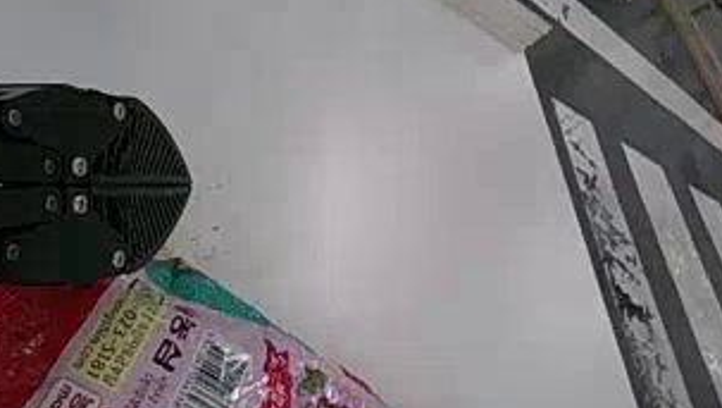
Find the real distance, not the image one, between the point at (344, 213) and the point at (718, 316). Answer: 3352 millimetres
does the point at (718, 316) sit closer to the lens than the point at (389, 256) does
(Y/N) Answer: N
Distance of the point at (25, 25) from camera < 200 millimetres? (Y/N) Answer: N
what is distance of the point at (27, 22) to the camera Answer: 242 millimetres
